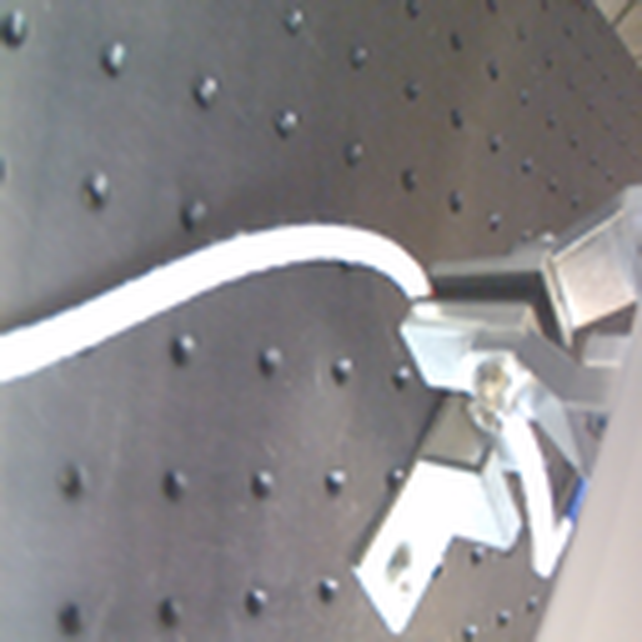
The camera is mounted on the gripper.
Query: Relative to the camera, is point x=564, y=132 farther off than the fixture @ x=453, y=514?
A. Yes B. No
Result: A.
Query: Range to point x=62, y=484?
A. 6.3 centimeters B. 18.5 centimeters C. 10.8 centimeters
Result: C.
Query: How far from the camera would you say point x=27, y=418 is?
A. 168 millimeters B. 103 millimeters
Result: B.
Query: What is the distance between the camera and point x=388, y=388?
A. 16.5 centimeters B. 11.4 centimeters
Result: A.
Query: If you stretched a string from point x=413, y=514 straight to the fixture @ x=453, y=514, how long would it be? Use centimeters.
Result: 1.6 centimeters.
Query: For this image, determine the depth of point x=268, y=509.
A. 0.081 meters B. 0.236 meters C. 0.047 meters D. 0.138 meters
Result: D.
